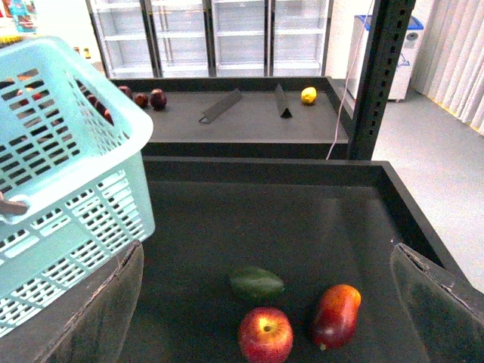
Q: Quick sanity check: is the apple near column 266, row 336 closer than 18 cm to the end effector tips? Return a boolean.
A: False
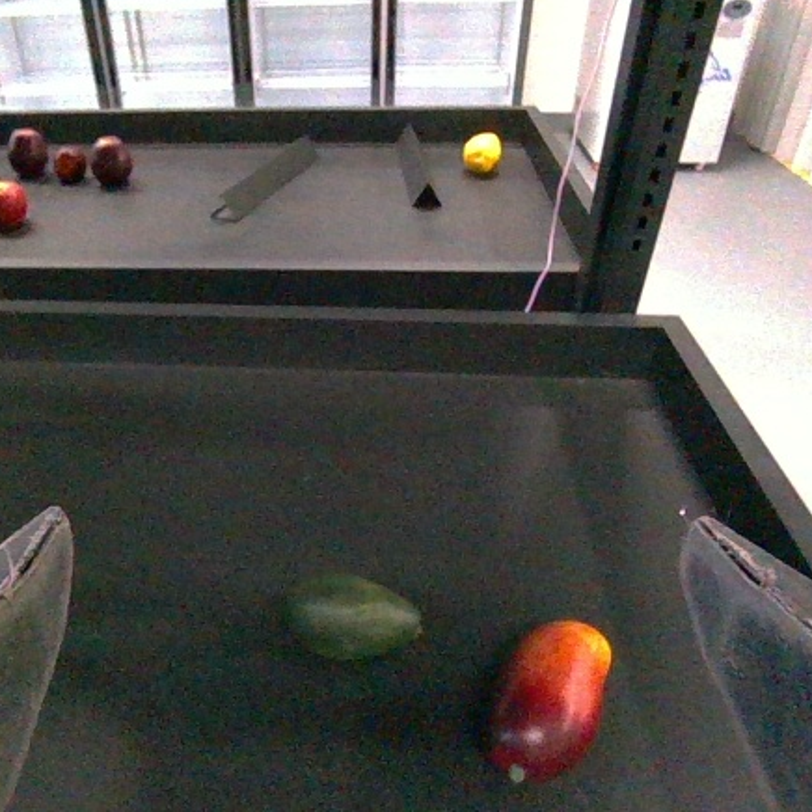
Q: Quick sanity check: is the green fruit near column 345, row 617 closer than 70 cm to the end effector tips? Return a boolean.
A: True
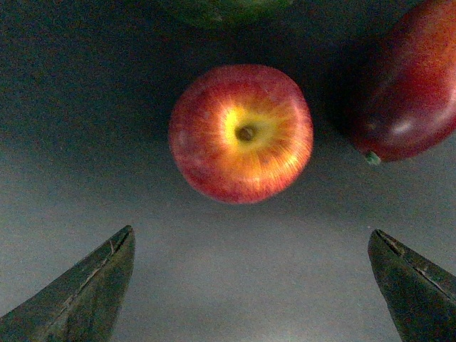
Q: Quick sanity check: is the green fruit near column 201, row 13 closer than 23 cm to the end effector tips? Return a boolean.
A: True
